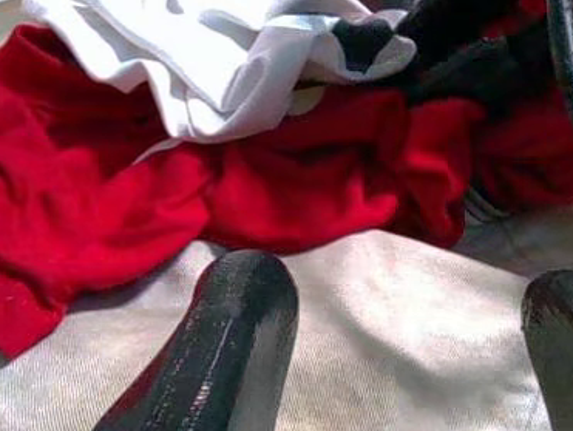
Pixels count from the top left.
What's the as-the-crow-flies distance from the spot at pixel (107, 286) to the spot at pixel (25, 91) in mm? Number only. 94
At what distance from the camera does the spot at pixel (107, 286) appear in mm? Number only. 214
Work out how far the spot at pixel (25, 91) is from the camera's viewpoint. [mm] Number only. 257
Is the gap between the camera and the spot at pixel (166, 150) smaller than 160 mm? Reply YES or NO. NO.
